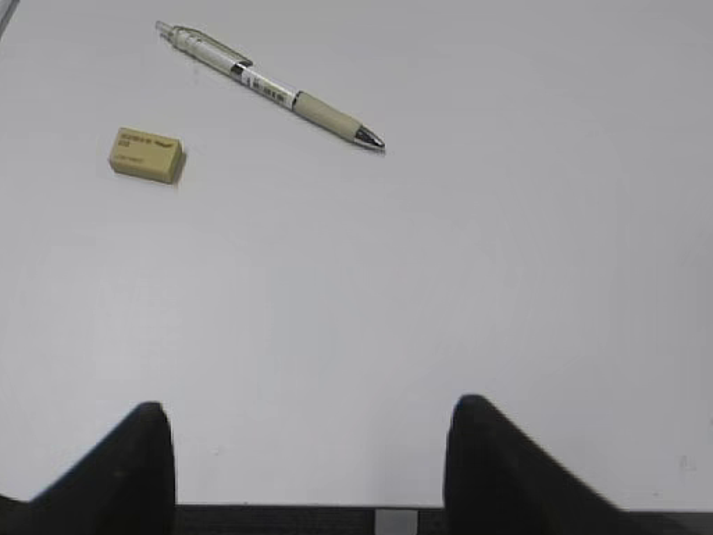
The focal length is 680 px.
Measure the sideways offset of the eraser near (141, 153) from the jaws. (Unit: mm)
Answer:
Left by 84 millimetres.
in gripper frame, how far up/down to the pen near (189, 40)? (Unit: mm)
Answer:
Up by 51 millimetres.
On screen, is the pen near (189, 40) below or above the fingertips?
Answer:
Above.
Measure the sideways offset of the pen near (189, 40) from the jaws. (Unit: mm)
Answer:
Left by 63 millimetres.
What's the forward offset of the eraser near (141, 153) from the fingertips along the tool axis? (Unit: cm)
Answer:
25.3 centimetres.
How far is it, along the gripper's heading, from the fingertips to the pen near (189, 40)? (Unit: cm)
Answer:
30.8 centimetres.
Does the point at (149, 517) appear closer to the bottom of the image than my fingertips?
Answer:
Yes.
